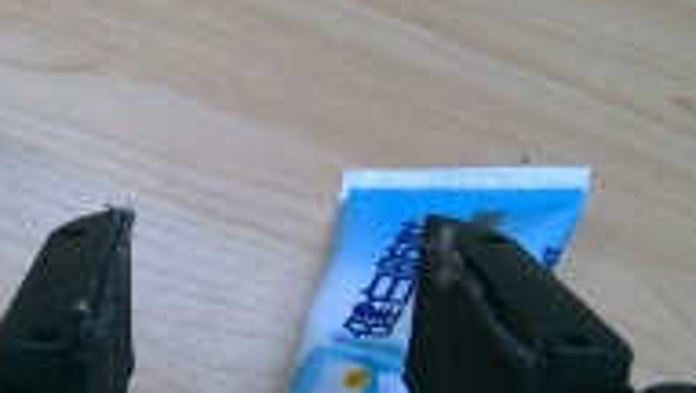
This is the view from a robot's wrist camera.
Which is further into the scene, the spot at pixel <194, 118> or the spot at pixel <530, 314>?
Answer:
spot at pixel <194, 118>
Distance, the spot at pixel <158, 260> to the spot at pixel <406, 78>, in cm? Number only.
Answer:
9
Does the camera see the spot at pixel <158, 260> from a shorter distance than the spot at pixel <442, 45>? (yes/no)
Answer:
yes
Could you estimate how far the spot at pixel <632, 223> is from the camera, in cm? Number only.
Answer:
22
